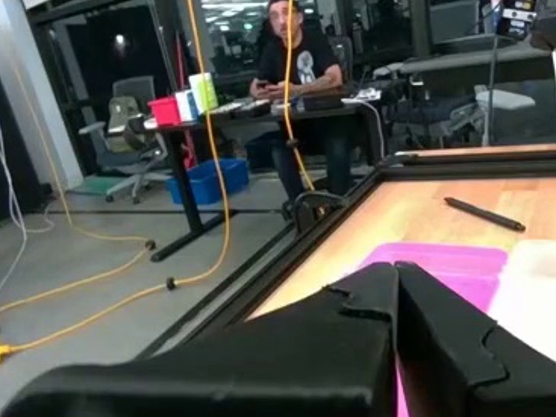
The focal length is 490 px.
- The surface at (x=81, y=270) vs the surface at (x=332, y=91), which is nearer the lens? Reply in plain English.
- Of the surface at (x=81, y=270) and the surface at (x=332, y=91), the shallower in depth is the surface at (x=332, y=91).
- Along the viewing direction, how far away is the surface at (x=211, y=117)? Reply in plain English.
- The surface at (x=211, y=117) sits 2.20 m from the camera.
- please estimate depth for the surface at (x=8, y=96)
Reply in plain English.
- The surface at (x=8, y=96) appears at a camera distance of 4.26 m.
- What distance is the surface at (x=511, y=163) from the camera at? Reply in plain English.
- Relative to the camera, the surface at (x=511, y=163) sits at a depth of 0.71 m.
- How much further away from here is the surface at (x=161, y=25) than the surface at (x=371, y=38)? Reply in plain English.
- How much farther the surface at (x=161, y=25) is than the surface at (x=371, y=38) from the camera: 0.54 m.
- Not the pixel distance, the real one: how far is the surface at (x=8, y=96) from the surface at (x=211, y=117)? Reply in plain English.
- A string stretched from the surface at (x=8, y=96) to the surface at (x=211, y=117) would measure 2.85 m.
